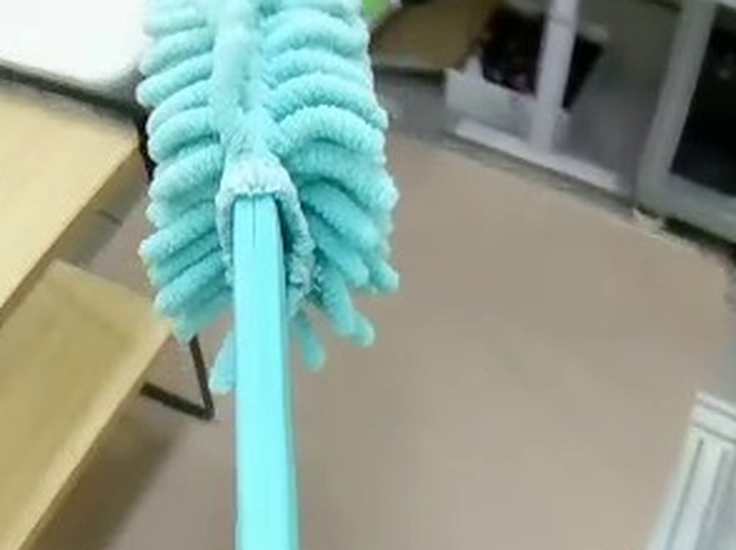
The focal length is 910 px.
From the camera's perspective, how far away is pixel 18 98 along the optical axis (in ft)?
1.770

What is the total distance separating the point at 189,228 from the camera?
0.199 meters

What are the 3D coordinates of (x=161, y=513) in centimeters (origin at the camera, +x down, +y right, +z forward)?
(20.2, -17.3, 73.7)

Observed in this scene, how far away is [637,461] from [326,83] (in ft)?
2.226

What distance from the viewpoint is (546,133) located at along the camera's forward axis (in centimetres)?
220.2

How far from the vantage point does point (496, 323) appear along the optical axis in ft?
2.870

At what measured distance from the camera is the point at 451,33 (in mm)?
2475

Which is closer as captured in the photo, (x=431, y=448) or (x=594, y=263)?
(x=431, y=448)

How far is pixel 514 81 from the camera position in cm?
234.5

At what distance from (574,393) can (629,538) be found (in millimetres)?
148

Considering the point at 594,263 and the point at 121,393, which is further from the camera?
the point at 594,263

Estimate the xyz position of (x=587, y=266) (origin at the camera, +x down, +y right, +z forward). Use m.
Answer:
(-0.013, 0.227, 0.927)

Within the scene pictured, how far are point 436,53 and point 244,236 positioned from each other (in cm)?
232.5

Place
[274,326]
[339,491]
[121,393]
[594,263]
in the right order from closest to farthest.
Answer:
[274,326]
[121,393]
[339,491]
[594,263]

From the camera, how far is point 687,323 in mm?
887

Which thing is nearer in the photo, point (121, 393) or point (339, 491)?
point (121, 393)

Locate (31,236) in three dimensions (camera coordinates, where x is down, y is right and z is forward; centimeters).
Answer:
(-2.4, -18.3, 47.7)

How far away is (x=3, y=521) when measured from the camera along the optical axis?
1.827 feet

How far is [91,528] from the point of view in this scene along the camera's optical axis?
0.725 metres

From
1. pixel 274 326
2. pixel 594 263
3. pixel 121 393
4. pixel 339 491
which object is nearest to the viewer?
pixel 274 326

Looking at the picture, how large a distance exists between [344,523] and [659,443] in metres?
0.300

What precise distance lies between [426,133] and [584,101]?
0.491 meters
